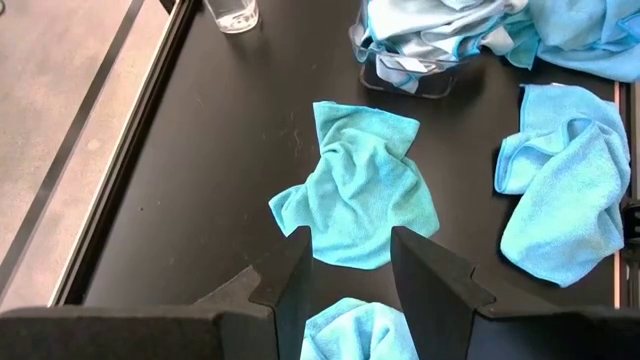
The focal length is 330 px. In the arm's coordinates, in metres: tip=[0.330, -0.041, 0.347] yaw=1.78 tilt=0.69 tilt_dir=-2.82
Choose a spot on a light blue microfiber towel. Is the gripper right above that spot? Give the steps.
Light blue microfiber towel: pixel (363, 195)
Where the gripper would land: (356, 282)
Offset right in the picture ≈ 0.014 m
Offset up in the picture ≈ 0.116 m
Picture right, in the arm's axes = (cos(yaw), sin(yaw)) = (cos(1.78), sin(1.78)) = (-0.208, 0.978)
Picture up, in the arm's axes = (-sin(yaw), cos(yaw)) = (-0.978, -0.208)
Move = offset right * picture right + offset up * picture up = 0.014 * (-0.208, 0.978) + 0.116 * (-0.978, -0.208) = (-0.116, -0.010) m
Target = tip + move = (0.330, -0.041) + (-0.116, -0.010) = (0.214, -0.051) m
Distance to move = sqrt((-0.116)^2 + (-0.010)^2) = 0.116 m
Lined up (within 0.02 m)? 0.116 >= 0.02, so no
